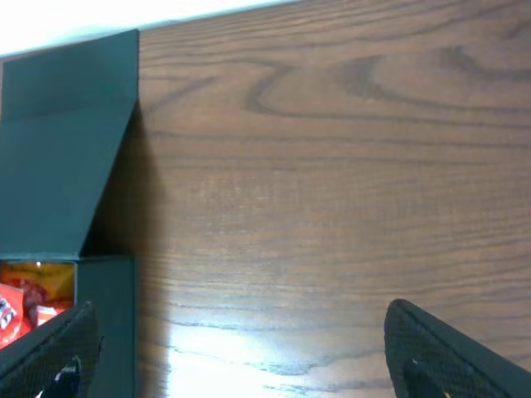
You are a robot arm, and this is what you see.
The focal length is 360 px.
Should the hand be moved left or right to match up with the lid @ (20, 211)?
left
How far ahead of the fingertips, in the direction they point, is the lid @ (20, 211)? Measure in millimetres.
229 millimetres
